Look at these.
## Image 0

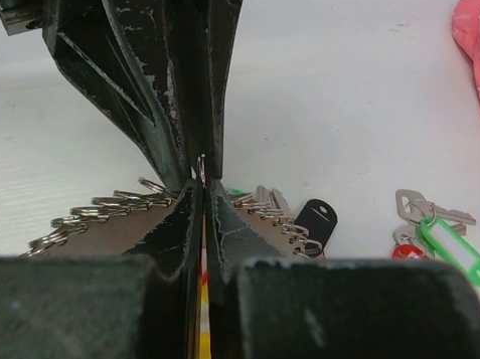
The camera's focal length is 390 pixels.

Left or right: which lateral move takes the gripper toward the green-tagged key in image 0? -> Right.
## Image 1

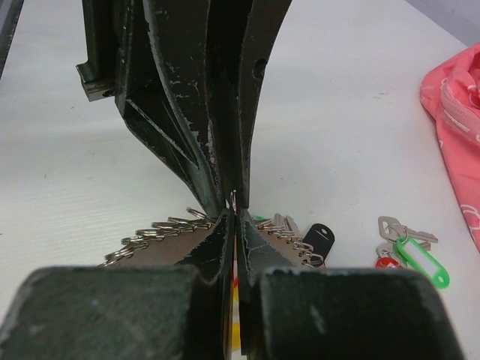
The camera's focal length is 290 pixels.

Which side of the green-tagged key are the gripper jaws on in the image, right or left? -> Left.
